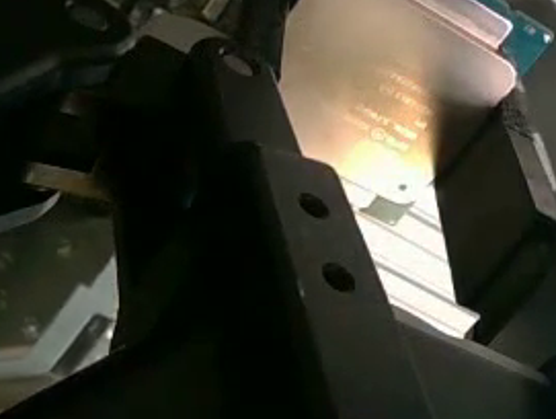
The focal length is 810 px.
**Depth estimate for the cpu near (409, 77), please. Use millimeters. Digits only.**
143

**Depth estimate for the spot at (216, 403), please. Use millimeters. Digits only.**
76

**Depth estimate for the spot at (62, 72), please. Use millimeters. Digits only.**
100

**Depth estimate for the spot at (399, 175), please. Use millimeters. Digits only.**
154

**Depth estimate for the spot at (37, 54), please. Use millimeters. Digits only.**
98

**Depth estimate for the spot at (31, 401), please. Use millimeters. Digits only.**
69

